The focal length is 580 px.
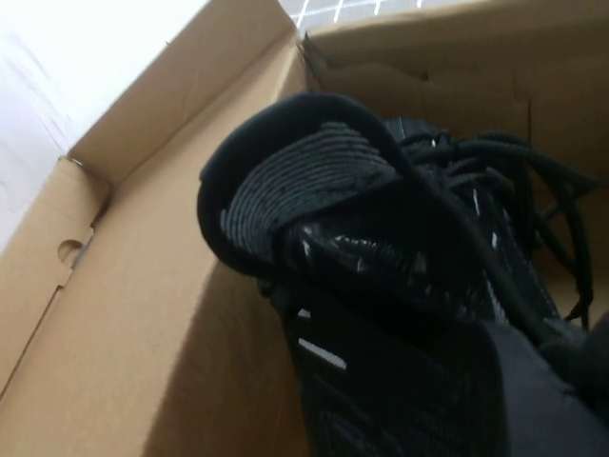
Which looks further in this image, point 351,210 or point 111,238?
point 111,238

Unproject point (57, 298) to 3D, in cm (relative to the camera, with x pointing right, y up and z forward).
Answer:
(-15.6, -3.7, 37.3)

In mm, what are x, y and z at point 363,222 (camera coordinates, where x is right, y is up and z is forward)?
(16, 5, 152)

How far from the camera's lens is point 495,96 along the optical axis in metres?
0.30

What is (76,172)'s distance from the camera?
1.332 feet

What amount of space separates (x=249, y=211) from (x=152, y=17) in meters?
0.44

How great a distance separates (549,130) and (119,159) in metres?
0.28

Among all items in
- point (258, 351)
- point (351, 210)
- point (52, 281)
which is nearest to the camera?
point (351, 210)

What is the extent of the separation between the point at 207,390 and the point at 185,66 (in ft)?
0.70

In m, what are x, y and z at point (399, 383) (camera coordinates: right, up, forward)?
(0.025, -0.037, 0.151)

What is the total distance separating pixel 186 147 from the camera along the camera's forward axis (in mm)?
337

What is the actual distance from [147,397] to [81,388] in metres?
0.07

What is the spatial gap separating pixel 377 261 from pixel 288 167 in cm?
3.4

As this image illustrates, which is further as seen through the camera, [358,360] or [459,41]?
[459,41]

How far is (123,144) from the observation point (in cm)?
39.6

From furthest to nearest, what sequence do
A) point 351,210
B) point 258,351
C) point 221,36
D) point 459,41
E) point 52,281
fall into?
point 52,281, point 221,36, point 459,41, point 258,351, point 351,210

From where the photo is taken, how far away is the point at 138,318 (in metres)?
0.24

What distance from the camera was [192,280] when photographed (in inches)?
8.63

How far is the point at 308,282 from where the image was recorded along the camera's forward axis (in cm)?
15.8

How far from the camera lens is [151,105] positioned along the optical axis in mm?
368

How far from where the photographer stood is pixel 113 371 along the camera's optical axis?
226 mm

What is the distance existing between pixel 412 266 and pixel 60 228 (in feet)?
0.99

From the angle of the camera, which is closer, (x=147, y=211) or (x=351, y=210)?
(x=351, y=210)
